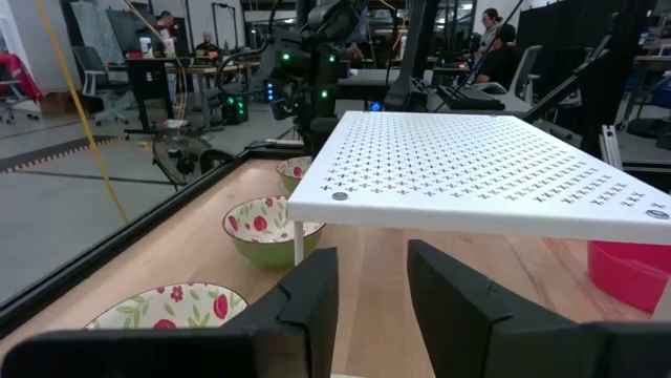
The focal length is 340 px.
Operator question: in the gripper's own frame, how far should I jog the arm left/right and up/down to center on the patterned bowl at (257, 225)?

Aligning the claw with the patterned bowl at (257, 225) in the end effector's frame takes 11.4 cm left and 13.1 cm down.

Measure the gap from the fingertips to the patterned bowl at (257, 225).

approx 34.3 cm

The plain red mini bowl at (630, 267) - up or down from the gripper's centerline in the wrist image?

Go down to aim at the plain red mini bowl at (630, 267).

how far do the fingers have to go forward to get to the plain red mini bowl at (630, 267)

Around 18.7 cm forward.

